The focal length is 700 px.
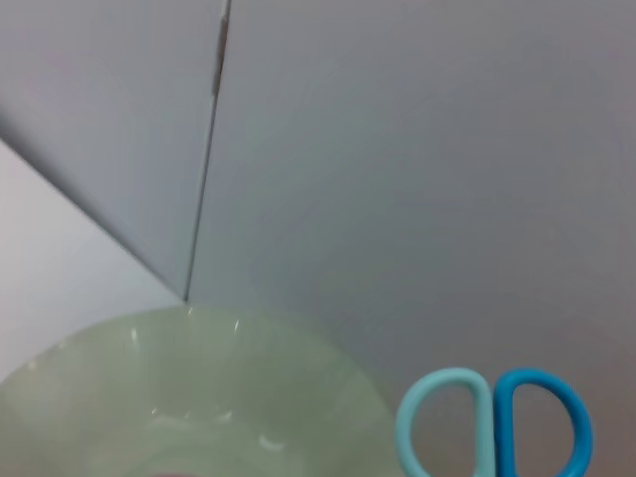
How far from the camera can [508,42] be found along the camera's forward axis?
285 mm

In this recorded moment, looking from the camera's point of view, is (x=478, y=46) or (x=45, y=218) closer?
(x=478, y=46)

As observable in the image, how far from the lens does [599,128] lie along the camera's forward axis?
0.27 metres

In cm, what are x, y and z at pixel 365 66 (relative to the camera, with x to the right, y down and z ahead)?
(2.3, -8.3, 33.9)

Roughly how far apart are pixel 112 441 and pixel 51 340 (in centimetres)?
9.6

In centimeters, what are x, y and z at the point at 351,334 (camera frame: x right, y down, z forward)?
(1.9, 5.5, 39.7)

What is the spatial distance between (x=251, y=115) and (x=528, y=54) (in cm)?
17.7

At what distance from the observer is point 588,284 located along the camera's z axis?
0.29 metres

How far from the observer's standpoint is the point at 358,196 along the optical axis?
0.36 m

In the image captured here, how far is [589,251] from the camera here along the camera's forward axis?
11.21 inches

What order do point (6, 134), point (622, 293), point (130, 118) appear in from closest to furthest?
point (622, 293), point (130, 118), point (6, 134)

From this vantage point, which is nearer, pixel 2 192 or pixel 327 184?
pixel 327 184

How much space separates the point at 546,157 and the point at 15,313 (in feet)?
1.16

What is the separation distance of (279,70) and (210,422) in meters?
0.21

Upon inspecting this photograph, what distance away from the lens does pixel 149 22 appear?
0.45m

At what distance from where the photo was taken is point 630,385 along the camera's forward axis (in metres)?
0.29

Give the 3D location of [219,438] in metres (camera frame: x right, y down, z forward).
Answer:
(-0.058, 0.118, 0.411)

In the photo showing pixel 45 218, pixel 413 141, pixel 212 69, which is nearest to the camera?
pixel 413 141

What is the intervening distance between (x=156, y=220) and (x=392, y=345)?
0.728 feet

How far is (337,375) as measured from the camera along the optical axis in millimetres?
403

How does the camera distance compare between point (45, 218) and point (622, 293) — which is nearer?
point (622, 293)

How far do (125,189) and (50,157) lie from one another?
116mm

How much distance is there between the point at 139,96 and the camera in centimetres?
48.4
